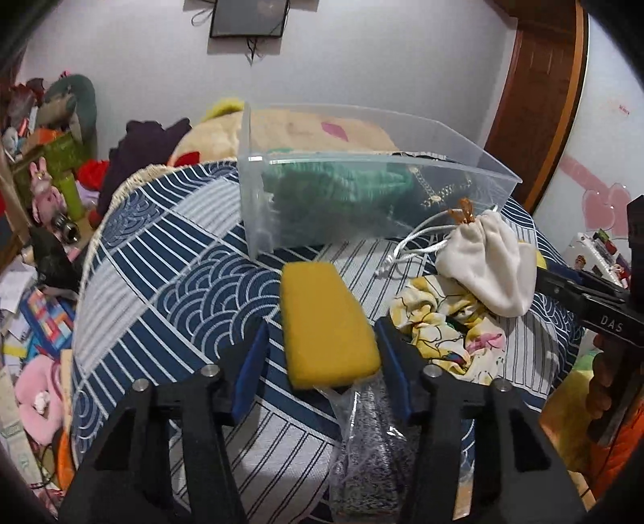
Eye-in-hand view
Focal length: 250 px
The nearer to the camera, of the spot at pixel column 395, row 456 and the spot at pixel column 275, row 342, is the spot at pixel column 395, row 456.
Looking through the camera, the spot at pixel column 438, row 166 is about 147 millimeters away.
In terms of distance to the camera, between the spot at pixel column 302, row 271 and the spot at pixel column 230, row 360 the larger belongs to the spot at pixel column 302, row 271.
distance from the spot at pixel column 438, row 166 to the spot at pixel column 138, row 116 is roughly 1649 millimeters
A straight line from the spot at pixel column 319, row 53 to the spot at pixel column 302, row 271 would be 1550 millimeters long.
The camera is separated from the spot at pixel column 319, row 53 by 1079 millimeters.
